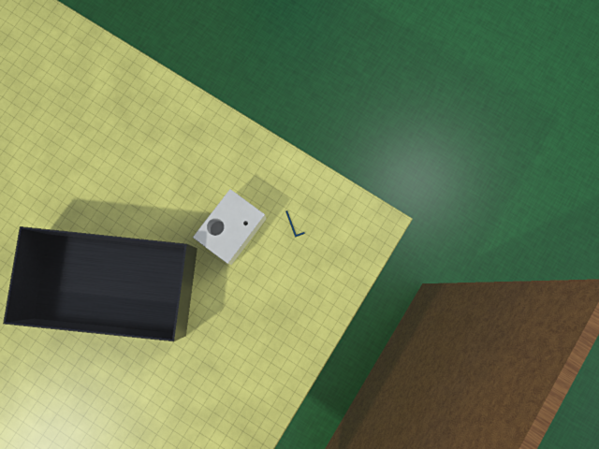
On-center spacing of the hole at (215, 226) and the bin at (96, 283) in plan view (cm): 21.1cm
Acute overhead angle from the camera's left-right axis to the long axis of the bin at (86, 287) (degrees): 6°
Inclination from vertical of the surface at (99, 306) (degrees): 90°
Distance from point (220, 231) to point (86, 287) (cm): 26.3cm
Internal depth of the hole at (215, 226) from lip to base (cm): 4.3cm
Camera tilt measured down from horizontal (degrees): 83°
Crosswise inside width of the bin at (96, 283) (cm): 15.4cm
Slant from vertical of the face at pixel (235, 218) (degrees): 90°
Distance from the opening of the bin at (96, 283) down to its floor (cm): 9.6cm
